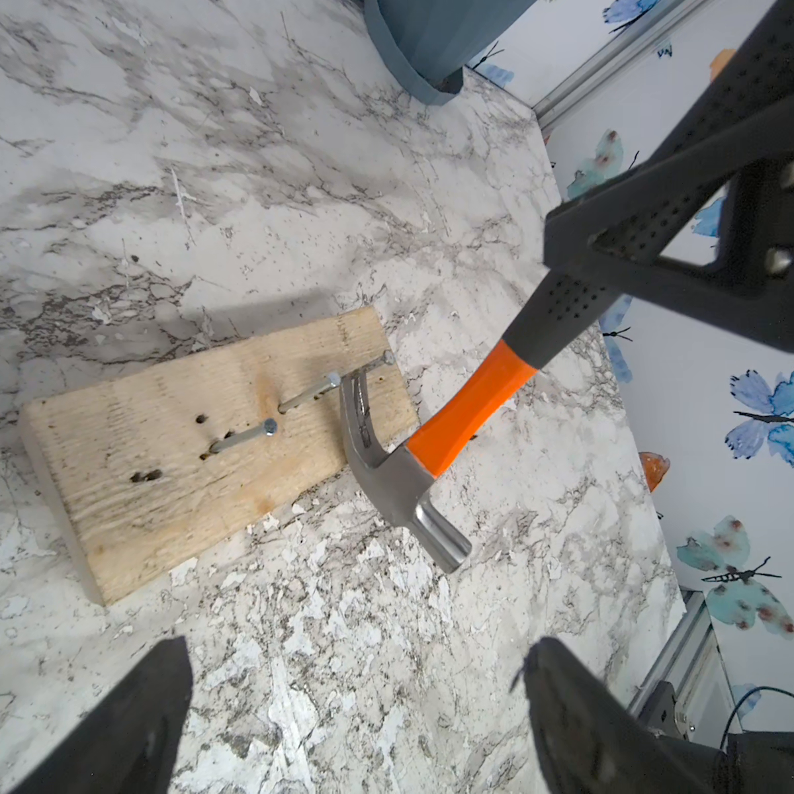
For the fingers to line up with the nail at (328,382), the hand should shift 12 mm left.
Relative to my fingers, the wooden board at (103,434) is on my left.
Measured from the camera, the wooden board at (103,434) is 181 mm away.
The depth of the nail at (328,382) is 251 mm.
